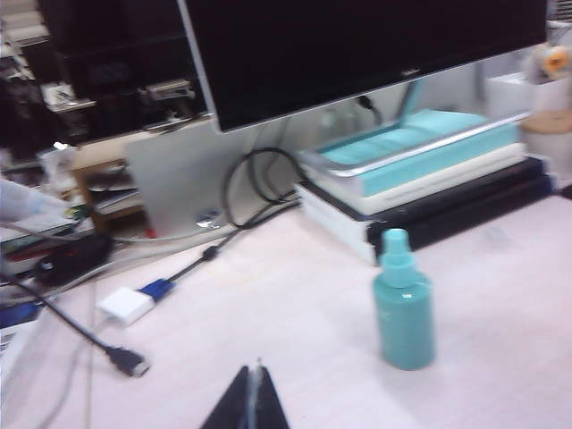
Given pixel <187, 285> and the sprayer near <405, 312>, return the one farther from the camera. Pixel <187, 285>.
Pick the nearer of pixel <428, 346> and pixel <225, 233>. Pixel <428, 346>.
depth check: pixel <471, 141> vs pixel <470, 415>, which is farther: Pixel <471, 141>.
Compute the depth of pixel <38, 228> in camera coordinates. Approx. 61.6 cm.
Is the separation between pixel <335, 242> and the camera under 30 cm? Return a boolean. False
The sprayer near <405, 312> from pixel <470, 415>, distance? Approx. 8.2 cm.
